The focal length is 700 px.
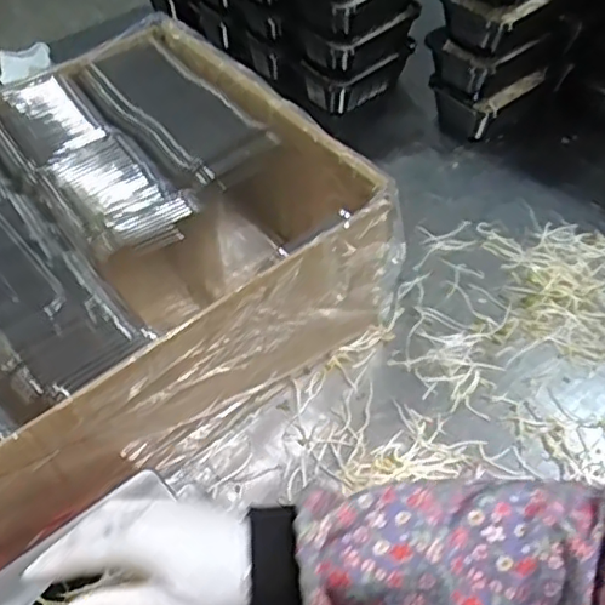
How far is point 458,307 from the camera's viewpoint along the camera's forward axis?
0.84 metres

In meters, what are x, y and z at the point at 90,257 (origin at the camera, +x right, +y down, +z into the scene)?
(-0.195, -0.041, 0.641)

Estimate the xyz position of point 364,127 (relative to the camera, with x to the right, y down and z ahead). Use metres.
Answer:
(0.095, -0.267, 1.067)

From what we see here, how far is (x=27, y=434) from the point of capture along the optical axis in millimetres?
519

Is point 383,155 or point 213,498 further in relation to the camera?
point 383,155

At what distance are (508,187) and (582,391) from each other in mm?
318

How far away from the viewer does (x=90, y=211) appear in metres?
0.69

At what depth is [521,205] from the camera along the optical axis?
36.66 inches

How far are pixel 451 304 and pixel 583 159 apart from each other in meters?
0.35

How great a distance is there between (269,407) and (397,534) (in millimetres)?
369

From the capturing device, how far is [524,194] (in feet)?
3.09

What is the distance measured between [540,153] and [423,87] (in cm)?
19.8

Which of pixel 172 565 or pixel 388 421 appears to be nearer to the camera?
pixel 172 565

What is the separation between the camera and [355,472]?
70.5 cm

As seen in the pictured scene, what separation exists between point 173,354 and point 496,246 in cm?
48.7

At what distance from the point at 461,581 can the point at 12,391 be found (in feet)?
1.22

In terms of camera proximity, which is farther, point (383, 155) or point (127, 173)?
point (383, 155)

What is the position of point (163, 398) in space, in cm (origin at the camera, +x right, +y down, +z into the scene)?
(-12.1, 8.3, 60.8)

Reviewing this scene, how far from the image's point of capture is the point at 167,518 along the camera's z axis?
42.0cm

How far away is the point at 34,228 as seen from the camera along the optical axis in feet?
2.18

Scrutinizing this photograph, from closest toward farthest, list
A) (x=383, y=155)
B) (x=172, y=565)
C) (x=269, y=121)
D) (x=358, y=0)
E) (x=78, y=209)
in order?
(x=172, y=565)
(x=78, y=209)
(x=269, y=121)
(x=358, y=0)
(x=383, y=155)

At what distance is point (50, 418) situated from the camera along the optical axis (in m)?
0.53

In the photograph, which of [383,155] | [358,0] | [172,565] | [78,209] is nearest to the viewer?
[172,565]
